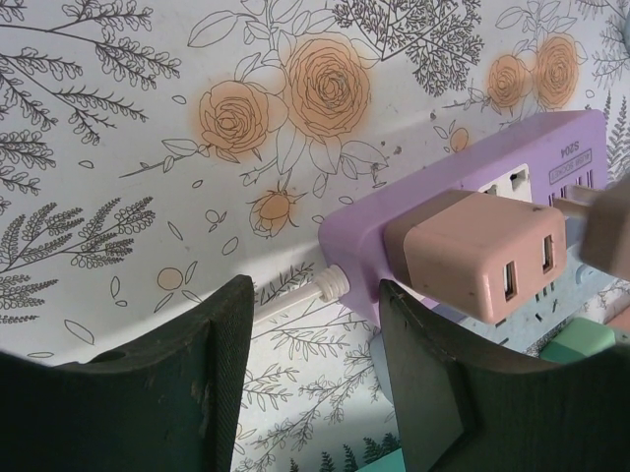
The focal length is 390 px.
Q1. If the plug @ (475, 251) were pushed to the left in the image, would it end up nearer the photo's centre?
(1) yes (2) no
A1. (1)

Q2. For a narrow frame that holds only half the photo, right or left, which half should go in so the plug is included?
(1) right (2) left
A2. (1)

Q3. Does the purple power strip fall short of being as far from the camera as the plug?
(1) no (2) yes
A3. (1)

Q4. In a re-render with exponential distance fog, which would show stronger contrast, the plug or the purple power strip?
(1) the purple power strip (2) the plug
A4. (2)

